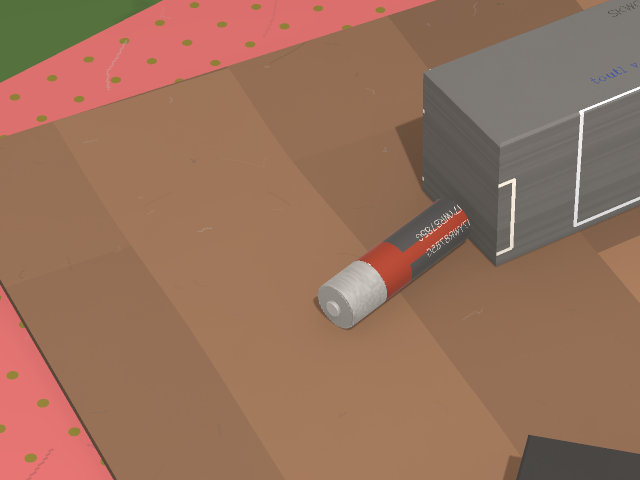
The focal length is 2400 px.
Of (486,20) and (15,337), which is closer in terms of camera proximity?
(15,337)

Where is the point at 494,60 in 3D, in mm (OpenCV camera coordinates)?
(50, -51, 689)

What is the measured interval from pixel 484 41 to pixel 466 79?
3.60 inches

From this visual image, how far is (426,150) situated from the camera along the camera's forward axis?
704mm

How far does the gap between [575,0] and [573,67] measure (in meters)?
0.11

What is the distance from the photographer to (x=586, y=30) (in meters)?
0.70

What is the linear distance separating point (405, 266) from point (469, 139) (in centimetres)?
4.0

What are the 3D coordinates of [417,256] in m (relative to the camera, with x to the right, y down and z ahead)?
(0.028, 0.005, 0.679)

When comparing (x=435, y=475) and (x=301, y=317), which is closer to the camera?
(x=435, y=475)

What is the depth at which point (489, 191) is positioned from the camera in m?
0.68

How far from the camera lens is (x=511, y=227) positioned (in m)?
0.68

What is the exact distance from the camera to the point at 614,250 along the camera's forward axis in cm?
69.6

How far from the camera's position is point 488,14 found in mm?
782

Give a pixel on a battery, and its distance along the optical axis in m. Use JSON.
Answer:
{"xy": [393, 263], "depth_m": 0.675}

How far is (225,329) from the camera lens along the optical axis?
0.68m

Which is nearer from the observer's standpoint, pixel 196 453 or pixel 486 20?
pixel 196 453

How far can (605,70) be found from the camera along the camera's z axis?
2.244 feet
